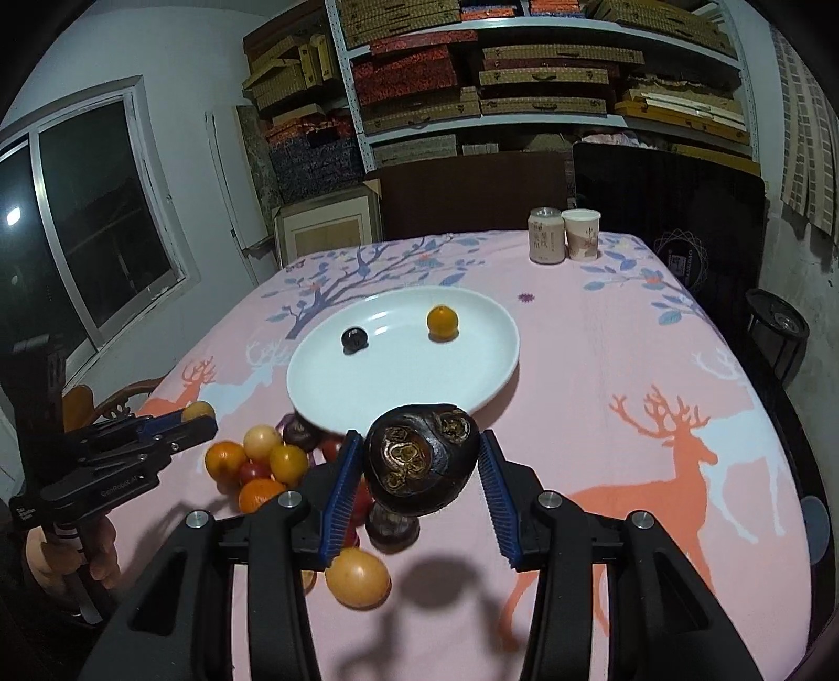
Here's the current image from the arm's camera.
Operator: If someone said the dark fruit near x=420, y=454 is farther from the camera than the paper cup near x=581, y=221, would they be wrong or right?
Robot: Wrong.
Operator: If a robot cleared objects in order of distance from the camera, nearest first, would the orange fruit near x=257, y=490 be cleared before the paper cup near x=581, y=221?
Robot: Yes.
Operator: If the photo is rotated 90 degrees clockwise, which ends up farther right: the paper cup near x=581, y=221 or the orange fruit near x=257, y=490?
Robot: The paper cup.
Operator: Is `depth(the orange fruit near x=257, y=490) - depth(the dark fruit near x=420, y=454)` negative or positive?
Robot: Positive.
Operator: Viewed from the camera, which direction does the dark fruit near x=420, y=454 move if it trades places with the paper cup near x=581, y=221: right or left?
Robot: Right.
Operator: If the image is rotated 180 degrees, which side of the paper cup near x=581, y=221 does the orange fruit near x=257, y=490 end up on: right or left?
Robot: Right.
